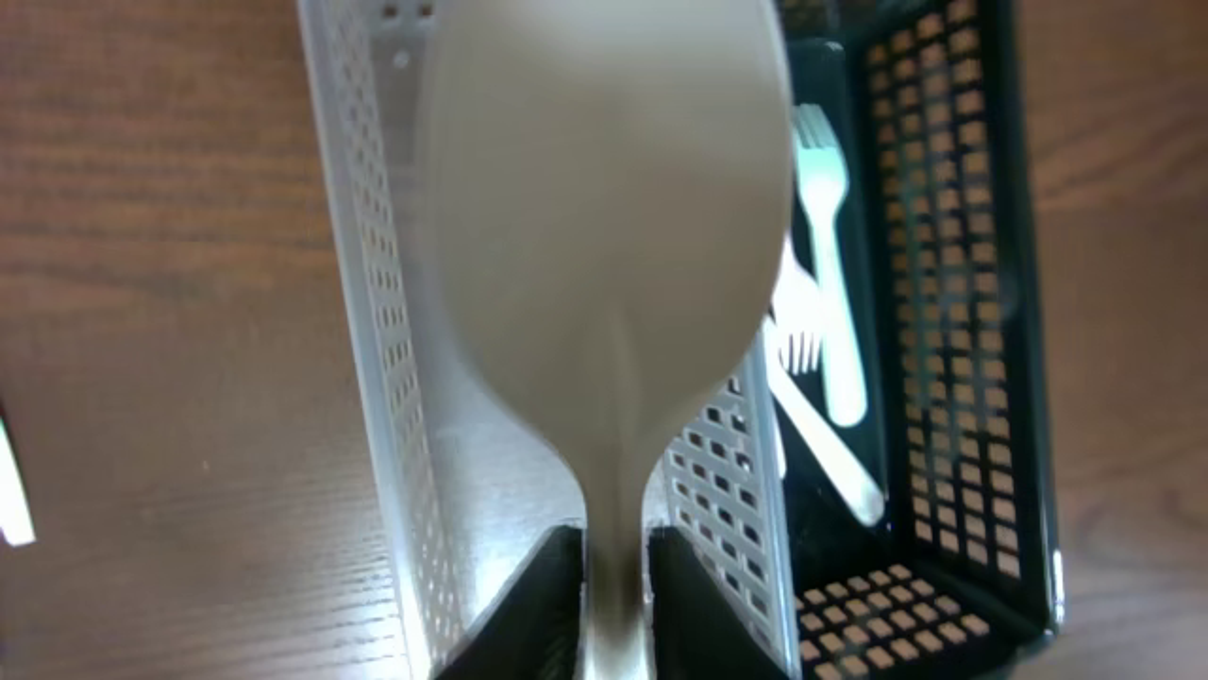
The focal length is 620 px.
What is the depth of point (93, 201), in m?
0.230
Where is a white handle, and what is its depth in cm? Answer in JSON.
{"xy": [854, 482], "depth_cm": 30.7}
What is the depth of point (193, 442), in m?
0.242
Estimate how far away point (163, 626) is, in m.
0.242
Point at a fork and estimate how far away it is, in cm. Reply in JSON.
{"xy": [820, 153], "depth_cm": 28.9}
